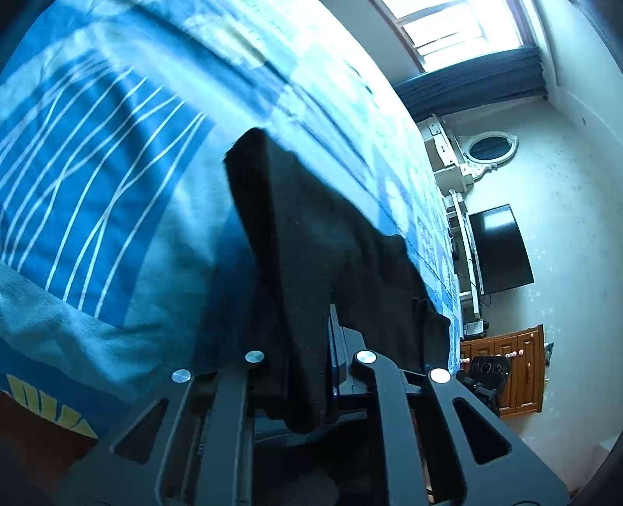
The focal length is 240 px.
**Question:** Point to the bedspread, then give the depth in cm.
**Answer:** (x=249, y=51), 21.4 centimeters

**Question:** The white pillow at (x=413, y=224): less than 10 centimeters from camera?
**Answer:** I can't answer that: there isn't a white pillow in the photo.

